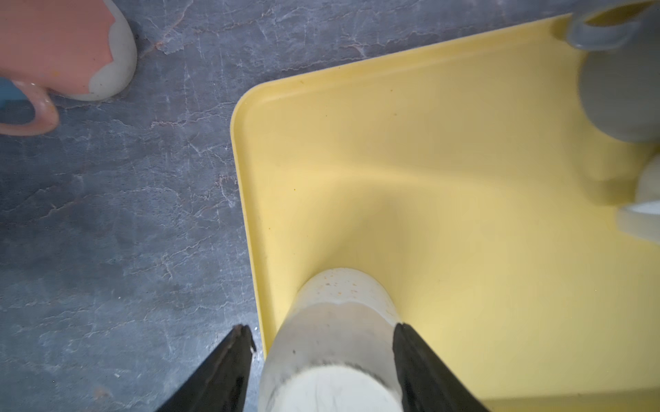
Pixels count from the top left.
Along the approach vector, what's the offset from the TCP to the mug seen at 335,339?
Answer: 0.3 inches
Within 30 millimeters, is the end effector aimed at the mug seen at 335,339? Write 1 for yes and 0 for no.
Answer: 1
